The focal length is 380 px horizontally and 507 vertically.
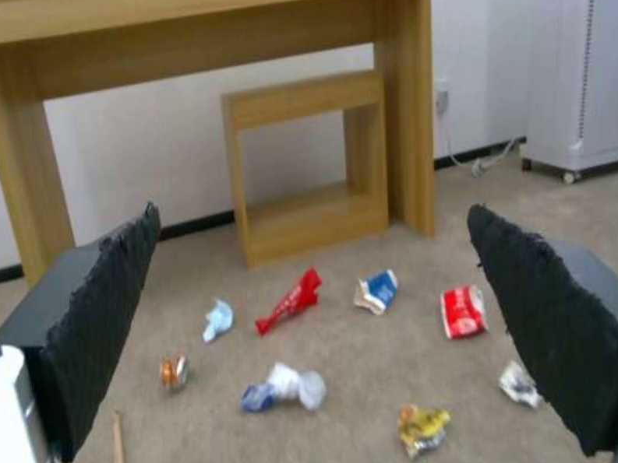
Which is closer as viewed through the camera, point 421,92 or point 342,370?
point 342,370

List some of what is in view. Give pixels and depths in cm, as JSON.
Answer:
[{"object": "red wrapper", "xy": [291, 302], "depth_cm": 107.0}]

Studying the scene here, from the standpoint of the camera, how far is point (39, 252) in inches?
42.75

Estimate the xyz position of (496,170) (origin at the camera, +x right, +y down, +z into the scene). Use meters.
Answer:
(0.962, -0.241, 1.978)

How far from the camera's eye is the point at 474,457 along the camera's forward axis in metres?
0.669

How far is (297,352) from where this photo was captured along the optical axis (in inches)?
37.77

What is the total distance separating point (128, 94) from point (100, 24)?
63.5cm

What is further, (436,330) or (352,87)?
(352,87)

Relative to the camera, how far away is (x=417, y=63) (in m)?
1.299

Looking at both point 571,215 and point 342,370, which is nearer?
point 342,370

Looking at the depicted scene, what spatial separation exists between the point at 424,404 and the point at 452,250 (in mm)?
622

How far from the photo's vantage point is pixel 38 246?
42.64 inches

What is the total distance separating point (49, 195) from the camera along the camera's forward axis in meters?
1.225

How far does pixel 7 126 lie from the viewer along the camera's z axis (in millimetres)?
986

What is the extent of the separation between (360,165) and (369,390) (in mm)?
959

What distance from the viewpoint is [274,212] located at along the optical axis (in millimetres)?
1592

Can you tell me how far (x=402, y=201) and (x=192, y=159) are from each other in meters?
0.959

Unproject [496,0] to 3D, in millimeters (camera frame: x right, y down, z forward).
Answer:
(985, -920, 2001)
